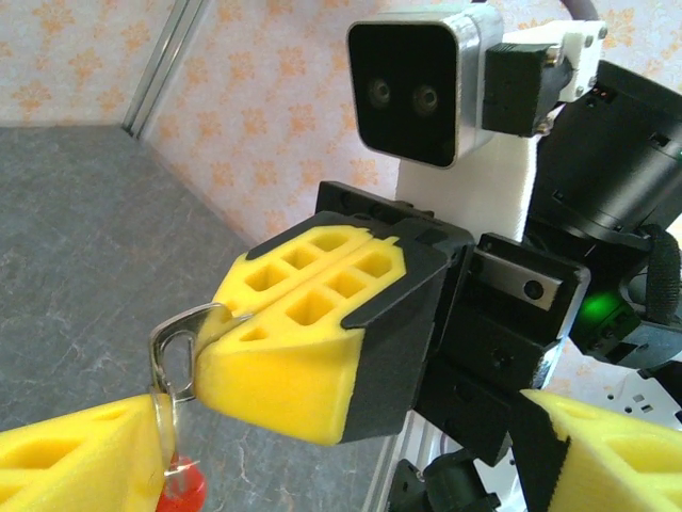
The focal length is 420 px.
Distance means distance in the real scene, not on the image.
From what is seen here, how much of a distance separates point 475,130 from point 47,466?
0.13 metres

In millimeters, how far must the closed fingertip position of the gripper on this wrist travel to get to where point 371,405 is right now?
21

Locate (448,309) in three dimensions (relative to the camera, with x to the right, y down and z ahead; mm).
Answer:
(36, 17, 136)

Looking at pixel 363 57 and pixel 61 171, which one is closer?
pixel 363 57

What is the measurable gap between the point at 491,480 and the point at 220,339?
43.2 centimetres

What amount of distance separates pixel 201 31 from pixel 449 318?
779 mm

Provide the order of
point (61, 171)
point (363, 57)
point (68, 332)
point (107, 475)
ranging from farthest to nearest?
point (61, 171) → point (68, 332) → point (363, 57) → point (107, 475)

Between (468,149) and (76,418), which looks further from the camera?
(468,149)

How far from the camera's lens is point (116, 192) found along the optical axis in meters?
0.64

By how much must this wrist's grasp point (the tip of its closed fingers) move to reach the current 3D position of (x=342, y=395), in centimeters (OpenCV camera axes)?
(0.0, -0.1, 0.8)

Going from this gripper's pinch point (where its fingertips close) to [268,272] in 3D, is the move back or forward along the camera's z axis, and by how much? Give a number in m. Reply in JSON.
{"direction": "forward", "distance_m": 0.029}

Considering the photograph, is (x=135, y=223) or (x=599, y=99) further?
(x=135, y=223)

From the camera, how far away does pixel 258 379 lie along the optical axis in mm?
97

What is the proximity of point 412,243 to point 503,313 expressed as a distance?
3.9 centimetres

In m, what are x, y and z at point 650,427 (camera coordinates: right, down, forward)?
(0.053, 0.029, 0.070)

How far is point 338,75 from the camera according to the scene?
68.6 cm

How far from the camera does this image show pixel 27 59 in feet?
1.88

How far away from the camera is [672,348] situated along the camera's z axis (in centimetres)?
20.8

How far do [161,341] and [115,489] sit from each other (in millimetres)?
28

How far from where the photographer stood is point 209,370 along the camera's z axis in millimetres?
95

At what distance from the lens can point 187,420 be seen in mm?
447

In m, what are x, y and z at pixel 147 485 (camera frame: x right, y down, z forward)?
(-0.038, 0.046, 0.083)

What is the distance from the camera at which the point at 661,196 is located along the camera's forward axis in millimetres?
168

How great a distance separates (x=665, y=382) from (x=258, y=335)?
17.10 inches

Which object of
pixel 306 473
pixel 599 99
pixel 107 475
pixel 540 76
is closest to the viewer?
pixel 107 475

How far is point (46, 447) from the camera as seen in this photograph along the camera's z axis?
0.07 meters

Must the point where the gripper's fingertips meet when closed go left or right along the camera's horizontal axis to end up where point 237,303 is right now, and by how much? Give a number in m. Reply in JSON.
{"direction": "left", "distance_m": 0.027}
